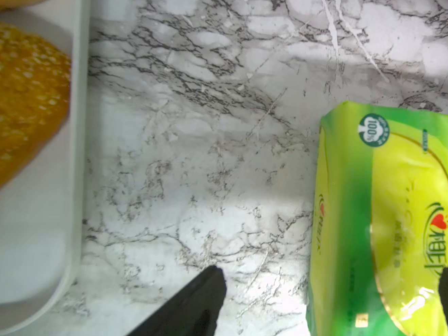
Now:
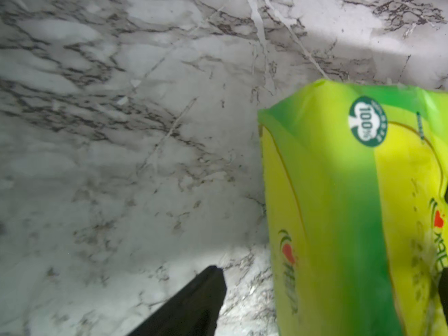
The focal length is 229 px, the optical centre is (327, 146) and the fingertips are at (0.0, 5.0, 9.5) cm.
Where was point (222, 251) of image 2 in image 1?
[297, 203]
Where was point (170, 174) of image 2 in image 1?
[266, 141]
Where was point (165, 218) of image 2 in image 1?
[262, 173]
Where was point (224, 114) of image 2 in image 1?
[305, 101]
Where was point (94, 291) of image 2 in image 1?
[216, 217]
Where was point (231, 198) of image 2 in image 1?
[306, 164]
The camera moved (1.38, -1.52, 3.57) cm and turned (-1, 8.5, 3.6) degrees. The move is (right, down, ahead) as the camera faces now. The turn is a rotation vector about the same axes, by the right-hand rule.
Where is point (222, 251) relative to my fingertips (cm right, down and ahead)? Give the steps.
Match in image 1: (297, 203)
Lens distortion: small
With the camera's turn undone = (297, 203) rotated by (1, -8.5, -3.6) degrees = (265, 203)
Parallax in y = 203 - 251 = -48 px
Pixels from centre = 203 - 146 = 57 px
Depth = (focal length * move down - pixels from centre * move ahead) / parallax = (229 * (-1.52) - 57 * 3.57) / (-48) = (-348.08 - 203.49) / (-48) = -551.57 / (-48) = 11.5 cm
Right of the camera: about -5.3 cm
Down from the camera: about 5.0 cm
From the fingertips = (right, down, depth) - fingertips = (-5.3, 5.0, 11.5) - (0.0, 5.0, 9.5) = (-5.3, 0.0, 2.0) cm
Would closing now pinch that exact spot? no
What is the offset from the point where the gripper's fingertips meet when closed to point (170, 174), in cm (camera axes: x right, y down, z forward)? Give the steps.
Match in image 1: (266, 141)
Lens distortion: small
With the camera's turn undone = (266, 141) rotated by (1, -8.5, -3.6) degrees = (227, 142)
Parallax in x = 227 - 170 = 57 px
Pixels from centre = 227 - 327 = -100 px
Depth = (focal length * move right - pixels from centre * move ahead) / parallax = (229 * 1.38 - (-100) * 3.57) / 57 = (316.02 - (-357)) / 57 = 673.02 / 57 = 11.8 cm
Right of the camera = (x - centre x) * depth / focal length = (170 - 327) * 11.8 / 229 = -8.1 cm
Down from the camera = (y - centre y) * depth / focal length = (174 - 146) * 11.8 / 229 = 1.4 cm
From the fingertips = (right, down, depth) - fingertips = (-8.1, 1.4, 11.8) - (0.0, 5.0, 9.5) = (-8.1, -3.6, 2.3) cm
Would closing now pinch that exact spot? no
